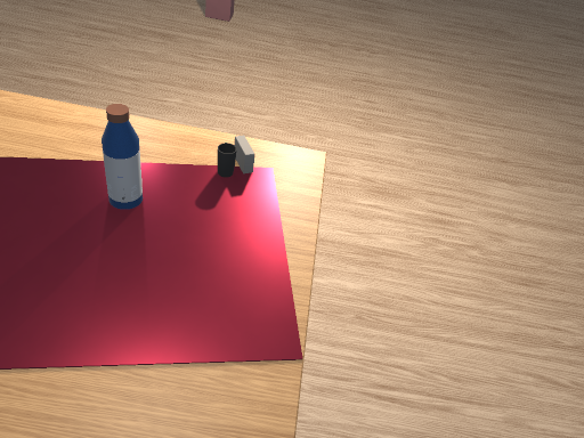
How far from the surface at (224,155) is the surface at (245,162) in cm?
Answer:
4.7
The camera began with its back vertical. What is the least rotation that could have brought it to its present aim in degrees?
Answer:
42
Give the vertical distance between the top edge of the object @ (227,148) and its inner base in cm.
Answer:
4.7
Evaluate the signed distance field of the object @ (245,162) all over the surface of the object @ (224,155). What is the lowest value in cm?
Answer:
1.4
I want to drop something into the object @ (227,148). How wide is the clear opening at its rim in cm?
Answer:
2.9
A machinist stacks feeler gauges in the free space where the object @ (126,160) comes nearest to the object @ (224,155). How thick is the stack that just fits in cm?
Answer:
13.5
